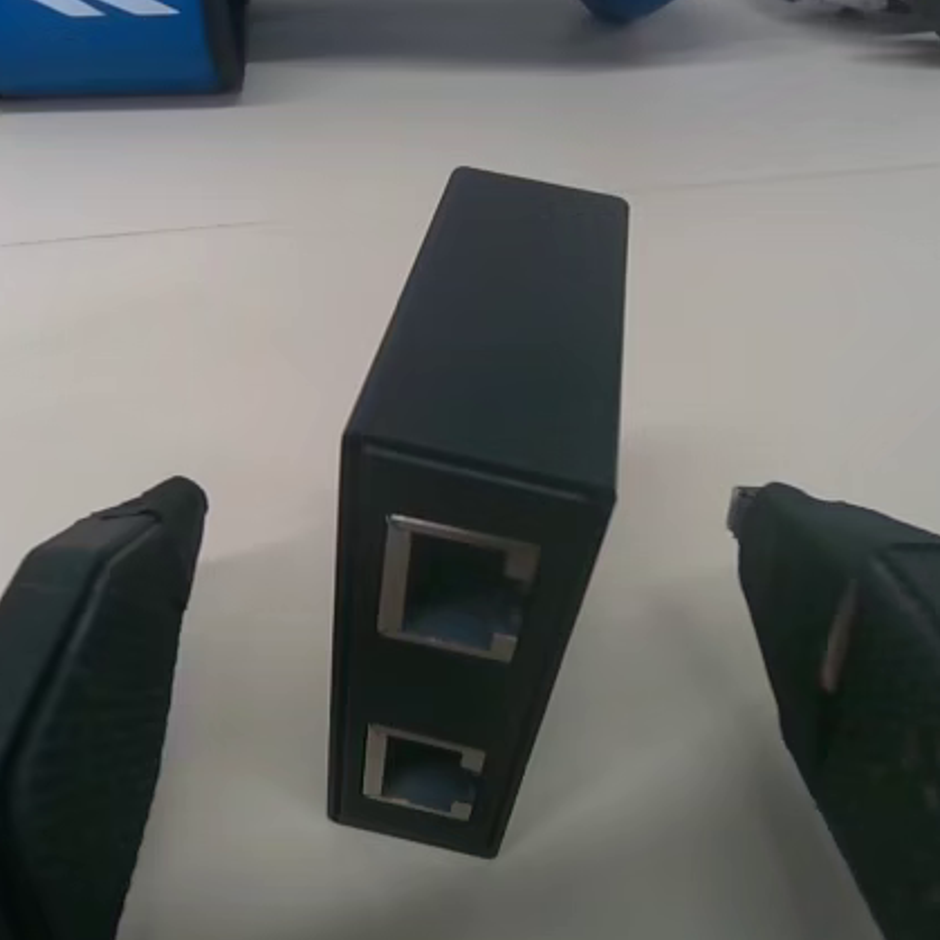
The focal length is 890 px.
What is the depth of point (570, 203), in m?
0.11
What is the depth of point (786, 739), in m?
0.09
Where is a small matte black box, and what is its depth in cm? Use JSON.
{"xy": [485, 505], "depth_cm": 6.8}
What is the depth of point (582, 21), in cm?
30.0
